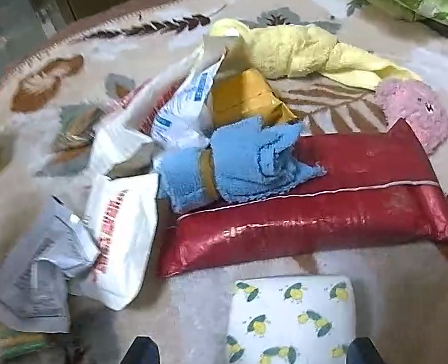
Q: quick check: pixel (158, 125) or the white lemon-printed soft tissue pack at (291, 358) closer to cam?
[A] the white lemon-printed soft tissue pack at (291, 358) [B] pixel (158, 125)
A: [A]
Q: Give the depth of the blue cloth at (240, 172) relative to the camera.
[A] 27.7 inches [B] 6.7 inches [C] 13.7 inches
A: [B]
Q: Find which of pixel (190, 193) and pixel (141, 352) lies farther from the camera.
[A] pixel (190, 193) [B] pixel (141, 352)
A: [A]
